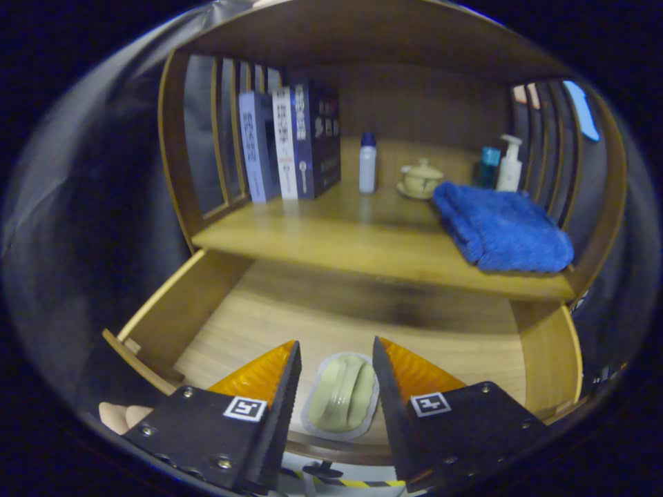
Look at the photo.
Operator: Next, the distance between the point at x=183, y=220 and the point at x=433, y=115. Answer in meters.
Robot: 0.522 m
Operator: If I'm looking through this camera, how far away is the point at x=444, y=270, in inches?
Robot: 8.5 in
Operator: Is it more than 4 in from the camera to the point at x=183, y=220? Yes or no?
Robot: yes
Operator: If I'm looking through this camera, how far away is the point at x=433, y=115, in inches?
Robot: 14.7 in
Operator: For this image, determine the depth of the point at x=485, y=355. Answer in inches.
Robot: 8.5 in
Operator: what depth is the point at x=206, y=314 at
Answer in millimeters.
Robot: 295 mm
